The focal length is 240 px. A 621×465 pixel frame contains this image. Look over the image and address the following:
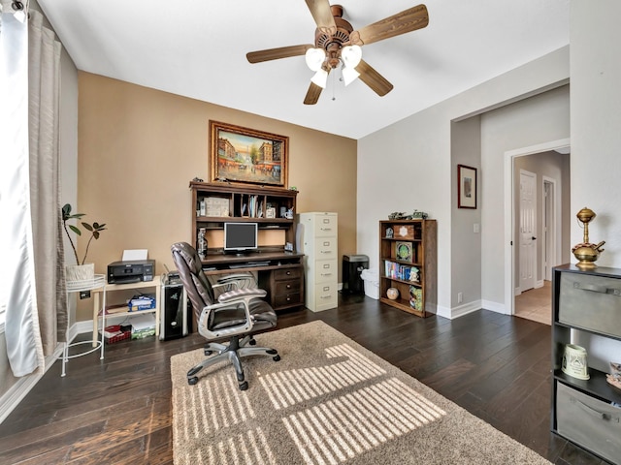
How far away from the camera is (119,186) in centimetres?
281

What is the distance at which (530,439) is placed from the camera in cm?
132

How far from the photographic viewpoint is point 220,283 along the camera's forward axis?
239cm

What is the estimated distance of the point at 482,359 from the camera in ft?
6.97

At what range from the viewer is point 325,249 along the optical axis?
11.3ft

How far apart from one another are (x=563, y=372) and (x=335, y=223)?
8.37 feet

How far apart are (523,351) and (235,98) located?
4.23 meters

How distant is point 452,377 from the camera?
1.88 m

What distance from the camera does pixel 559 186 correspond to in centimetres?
482

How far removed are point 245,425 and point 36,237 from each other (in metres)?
1.84

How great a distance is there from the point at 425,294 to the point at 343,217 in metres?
1.97

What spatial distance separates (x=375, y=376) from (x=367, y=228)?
287cm

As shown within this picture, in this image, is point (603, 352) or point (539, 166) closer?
point (603, 352)

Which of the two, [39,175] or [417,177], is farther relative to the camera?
[417,177]

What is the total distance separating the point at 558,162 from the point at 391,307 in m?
4.57

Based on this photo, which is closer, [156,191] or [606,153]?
[606,153]

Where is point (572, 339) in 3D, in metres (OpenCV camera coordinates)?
(1.63, 0.66, 1.49)

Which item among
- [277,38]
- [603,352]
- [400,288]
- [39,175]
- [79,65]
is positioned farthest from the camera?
[400,288]

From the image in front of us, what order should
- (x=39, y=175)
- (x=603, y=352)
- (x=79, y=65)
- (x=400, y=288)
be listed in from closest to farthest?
(x=603, y=352) → (x=39, y=175) → (x=79, y=65) → (x=400, y=288)

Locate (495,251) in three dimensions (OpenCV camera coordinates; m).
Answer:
(2.56, 0.26, 3.32)

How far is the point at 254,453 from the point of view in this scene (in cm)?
123

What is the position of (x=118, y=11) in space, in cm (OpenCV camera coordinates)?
(-149, -173, 187)

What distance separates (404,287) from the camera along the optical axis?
370 centimetres
